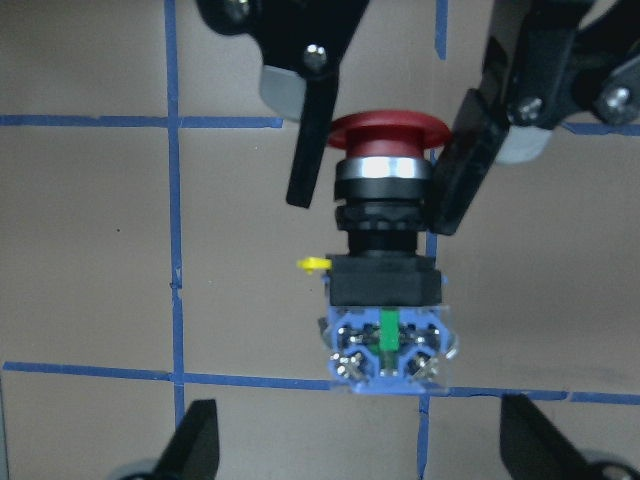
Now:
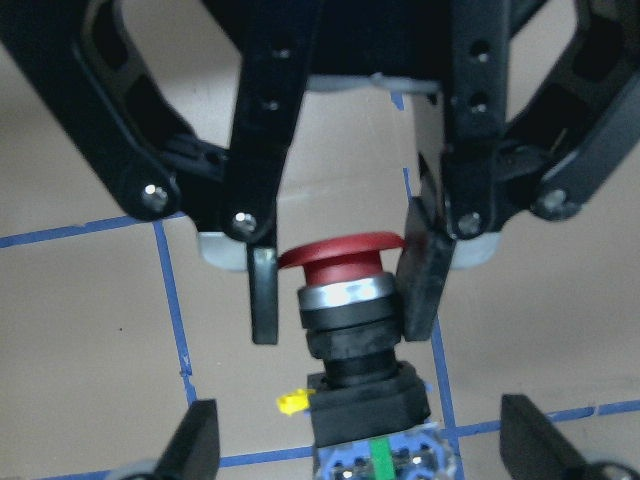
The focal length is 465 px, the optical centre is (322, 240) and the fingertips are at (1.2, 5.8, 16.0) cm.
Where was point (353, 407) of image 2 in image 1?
[372, 275]
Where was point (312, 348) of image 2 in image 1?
[341, 219]
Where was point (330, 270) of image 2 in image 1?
[375, 144]
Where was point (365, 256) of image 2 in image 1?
[411, 137]
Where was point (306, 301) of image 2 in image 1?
[345, 171]
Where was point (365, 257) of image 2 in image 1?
[411, 139]
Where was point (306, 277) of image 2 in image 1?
[347, 152]
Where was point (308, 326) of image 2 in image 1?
[341, 197]
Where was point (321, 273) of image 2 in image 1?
[365, 146]
